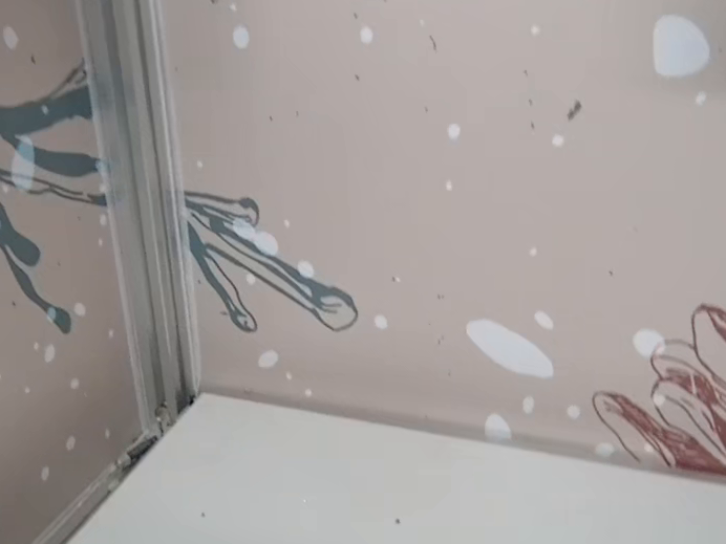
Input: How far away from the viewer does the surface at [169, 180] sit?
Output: I'd estimate 529 mm.
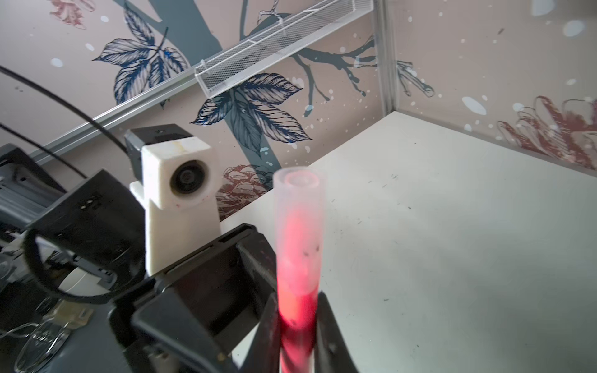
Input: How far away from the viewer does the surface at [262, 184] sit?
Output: I'd estimate 744 mm.
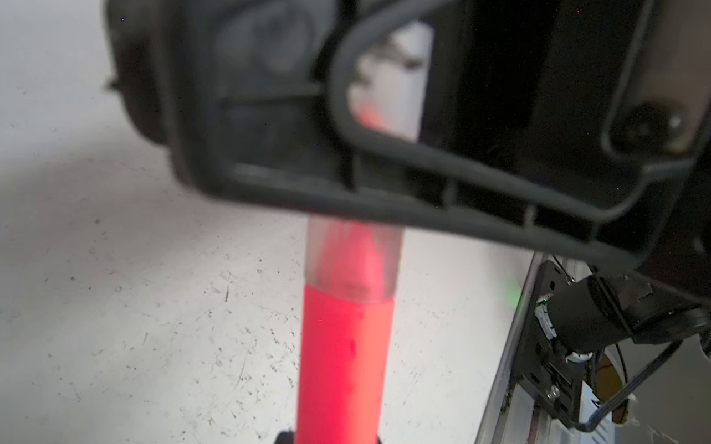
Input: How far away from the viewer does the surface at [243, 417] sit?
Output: I'd estimate 218 mm.
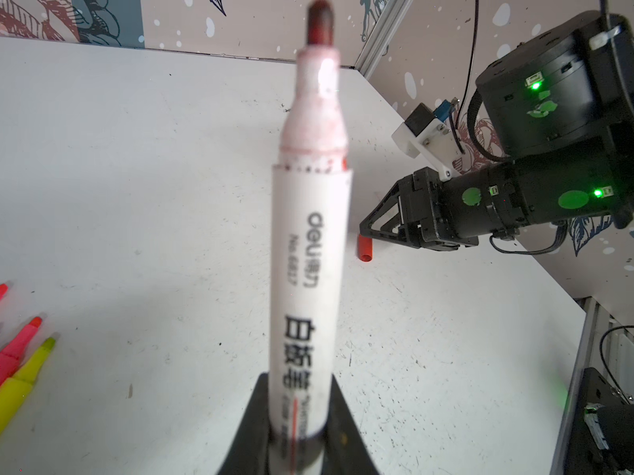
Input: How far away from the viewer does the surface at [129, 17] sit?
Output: I'd estimate 378 mm.
